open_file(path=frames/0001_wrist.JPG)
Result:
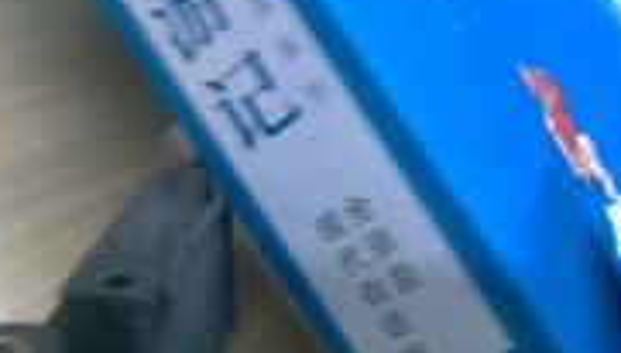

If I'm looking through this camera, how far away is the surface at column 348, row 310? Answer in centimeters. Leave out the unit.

8.7

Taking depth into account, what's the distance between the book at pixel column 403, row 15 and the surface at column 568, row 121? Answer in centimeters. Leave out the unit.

5.6

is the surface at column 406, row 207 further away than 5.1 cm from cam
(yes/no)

Yes

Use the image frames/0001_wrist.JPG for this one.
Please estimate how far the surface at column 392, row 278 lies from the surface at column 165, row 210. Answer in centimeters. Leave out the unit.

2.6

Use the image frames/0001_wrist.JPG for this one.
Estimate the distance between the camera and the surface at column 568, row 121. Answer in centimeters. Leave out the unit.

12.8

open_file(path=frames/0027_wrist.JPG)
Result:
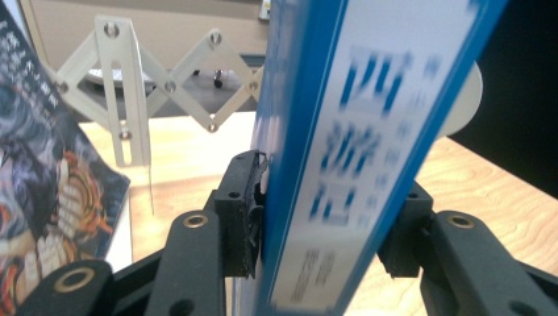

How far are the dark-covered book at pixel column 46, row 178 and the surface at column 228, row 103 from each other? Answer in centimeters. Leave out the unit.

16.1

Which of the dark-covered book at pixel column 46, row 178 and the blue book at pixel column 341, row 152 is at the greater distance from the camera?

dark-covered book

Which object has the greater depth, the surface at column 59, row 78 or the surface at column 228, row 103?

surface at column 228, row 103

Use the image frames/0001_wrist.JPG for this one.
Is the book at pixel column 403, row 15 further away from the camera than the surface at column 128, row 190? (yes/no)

No

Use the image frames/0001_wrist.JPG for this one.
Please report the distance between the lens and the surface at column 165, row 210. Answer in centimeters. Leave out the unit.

8.4

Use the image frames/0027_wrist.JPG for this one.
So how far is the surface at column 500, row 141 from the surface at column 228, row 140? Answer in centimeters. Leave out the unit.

104.4

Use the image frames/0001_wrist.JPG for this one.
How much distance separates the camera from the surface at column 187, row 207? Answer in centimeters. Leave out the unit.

8.5

